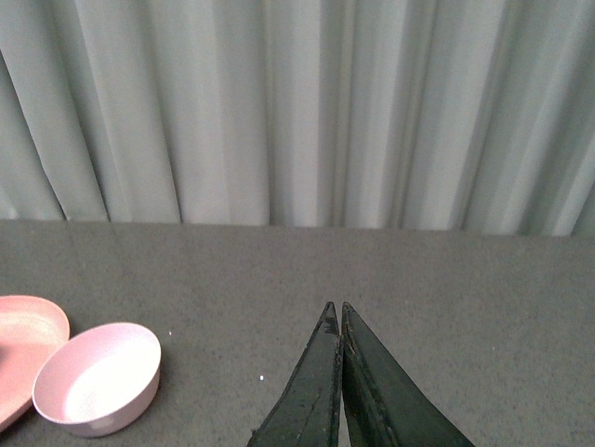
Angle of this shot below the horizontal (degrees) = 30
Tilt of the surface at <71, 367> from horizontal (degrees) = 71
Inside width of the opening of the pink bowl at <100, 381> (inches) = 4.5
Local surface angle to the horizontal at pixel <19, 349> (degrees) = 0
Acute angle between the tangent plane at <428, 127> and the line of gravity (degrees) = 1
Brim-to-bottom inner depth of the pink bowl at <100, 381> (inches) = 1.7
